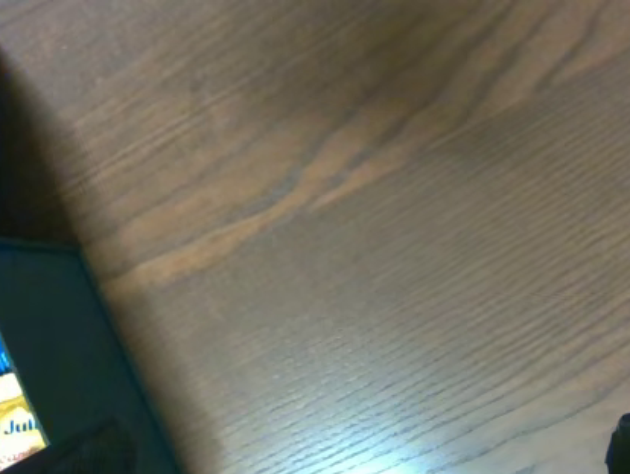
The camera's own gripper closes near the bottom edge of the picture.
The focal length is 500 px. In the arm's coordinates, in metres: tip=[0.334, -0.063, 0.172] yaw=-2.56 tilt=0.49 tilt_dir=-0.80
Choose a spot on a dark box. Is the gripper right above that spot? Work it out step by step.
Dark box: pixel (29, 279)
Spot straight below the gripper: (399, 352)
Offset right in the picture ~ -0.186 m
Offset up in the picture ~ 0.038 m
Picture right, in the arm's axes = (cos(yaw), sin(yaw)) = (cos(-2.56), sin(-2.56)) = (-0.836, -0.549)
Picture up, in the arm's axes = (-sin(yaw), cos(yaw)) = (0.549, -0.836)
Move = offset right * picture right + offset up * picture up = -0.186 * (-0.836, -0.549) + 0.038 * (0.549, -0.836) = (0.176, 0.070) m
Target = tip + move = (0.334, -0.063) + (0.176, 0.070) = (0.510, 0.007) m
Distance to move = sqrt(0.176**2 + 0.070**2) = 0.189 m
Lined up (within 0.02 m)? 0.189 >= 0.02, so no
